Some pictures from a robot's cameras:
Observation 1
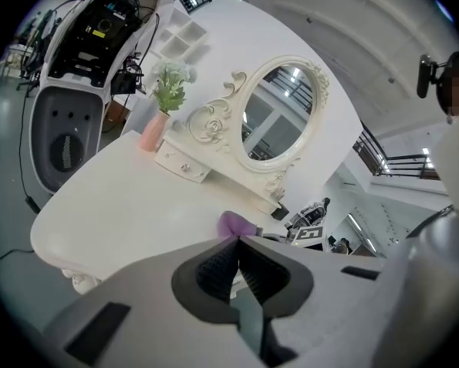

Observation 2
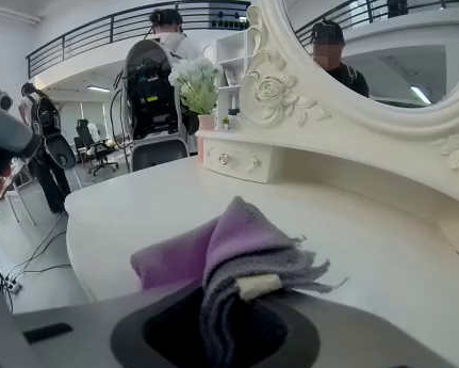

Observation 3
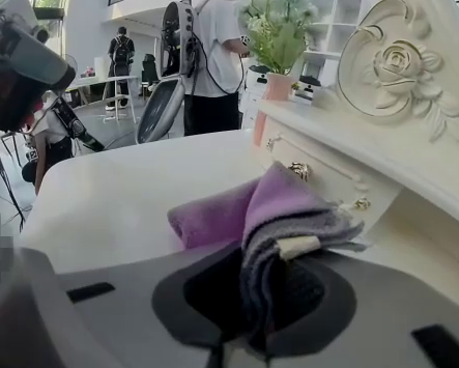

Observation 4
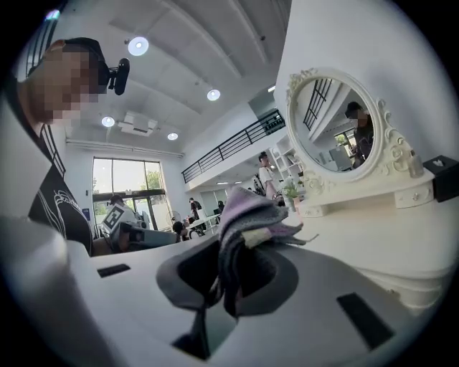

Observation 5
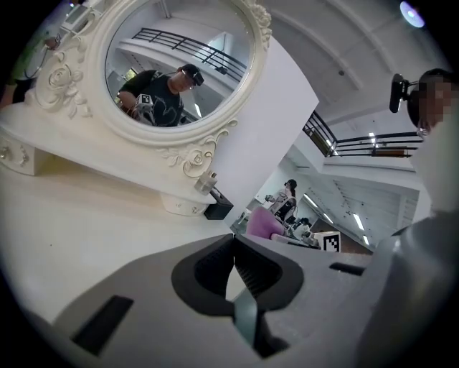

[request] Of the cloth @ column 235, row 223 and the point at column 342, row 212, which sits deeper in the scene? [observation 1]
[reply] The point at column 342, row 212
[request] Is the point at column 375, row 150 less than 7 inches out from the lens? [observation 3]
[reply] Yes
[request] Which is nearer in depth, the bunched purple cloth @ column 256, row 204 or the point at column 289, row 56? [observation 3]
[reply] The bunched purple cloth @ column 256, row 204
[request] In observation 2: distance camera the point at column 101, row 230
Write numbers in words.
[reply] Seven inches
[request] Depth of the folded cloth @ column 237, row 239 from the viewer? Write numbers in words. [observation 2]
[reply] Four inches
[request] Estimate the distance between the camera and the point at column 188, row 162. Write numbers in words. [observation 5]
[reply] Fifteen inches
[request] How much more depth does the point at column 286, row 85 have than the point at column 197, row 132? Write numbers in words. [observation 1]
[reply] Eighty-four inches
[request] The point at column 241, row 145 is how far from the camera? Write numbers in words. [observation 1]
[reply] Twenty inches
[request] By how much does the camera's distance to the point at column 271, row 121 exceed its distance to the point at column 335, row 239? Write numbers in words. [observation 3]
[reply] Four inches
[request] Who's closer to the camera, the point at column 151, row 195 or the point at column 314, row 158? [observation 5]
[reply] The point at column 151, row 195
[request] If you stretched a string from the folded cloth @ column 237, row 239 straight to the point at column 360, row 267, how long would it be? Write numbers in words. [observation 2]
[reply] Six inches
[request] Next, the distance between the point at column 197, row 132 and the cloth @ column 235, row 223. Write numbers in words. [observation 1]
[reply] Fourteen inches
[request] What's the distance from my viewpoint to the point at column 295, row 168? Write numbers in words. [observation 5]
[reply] One hundred forty-three inches
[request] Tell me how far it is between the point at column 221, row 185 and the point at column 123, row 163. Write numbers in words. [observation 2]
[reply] One hundred forty-nine inches
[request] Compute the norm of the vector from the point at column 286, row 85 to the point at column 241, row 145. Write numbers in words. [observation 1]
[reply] One hundred forty-eight inches
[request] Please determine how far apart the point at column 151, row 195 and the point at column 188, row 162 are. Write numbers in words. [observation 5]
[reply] Seven inches
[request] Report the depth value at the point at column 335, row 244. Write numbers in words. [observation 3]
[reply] Three inches
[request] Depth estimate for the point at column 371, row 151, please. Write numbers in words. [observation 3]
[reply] Three inches
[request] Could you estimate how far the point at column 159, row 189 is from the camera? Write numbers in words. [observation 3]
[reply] Seven inches
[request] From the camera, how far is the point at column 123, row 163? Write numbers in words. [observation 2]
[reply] One hundred twenty-six inches
